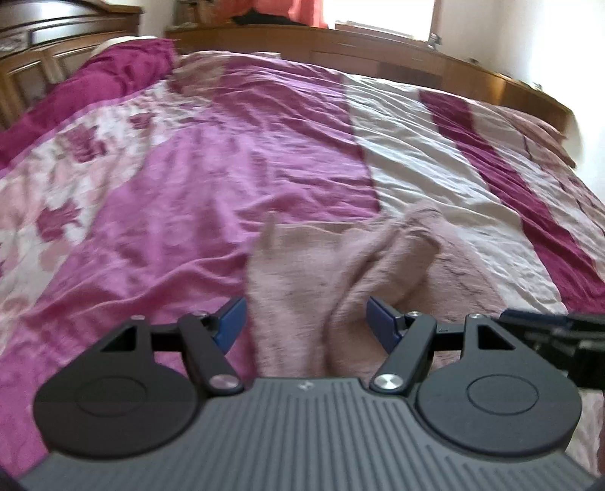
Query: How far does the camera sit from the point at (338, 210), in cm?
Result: Approximately 39.6 cm.
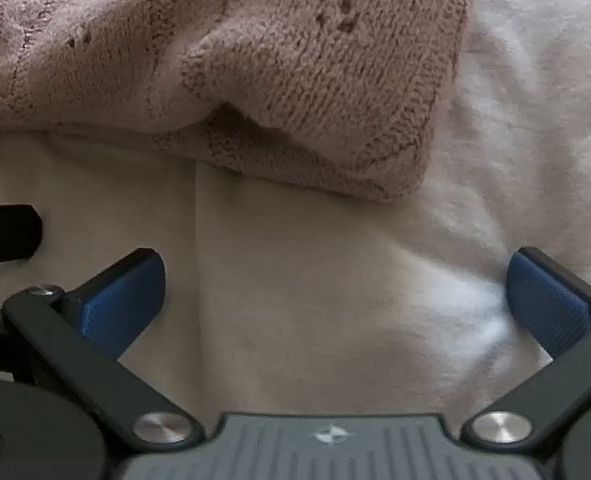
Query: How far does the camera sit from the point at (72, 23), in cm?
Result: Approximately 14.6 cm.
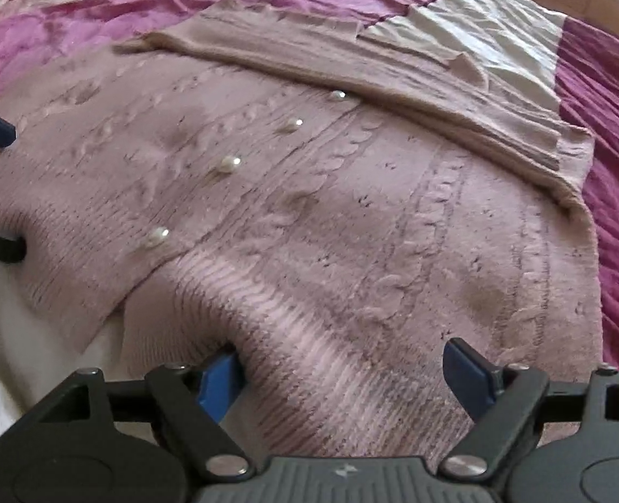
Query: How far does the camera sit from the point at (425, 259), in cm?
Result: Approximately 20.3 cm.
